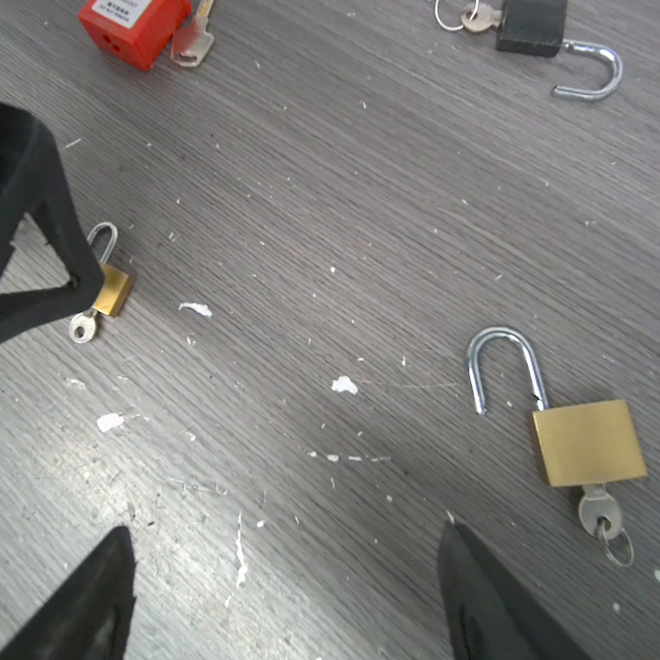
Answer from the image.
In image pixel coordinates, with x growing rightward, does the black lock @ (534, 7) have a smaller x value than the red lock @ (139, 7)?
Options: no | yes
no

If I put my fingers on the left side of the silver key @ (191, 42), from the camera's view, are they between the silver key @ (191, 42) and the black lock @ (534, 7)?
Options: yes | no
no

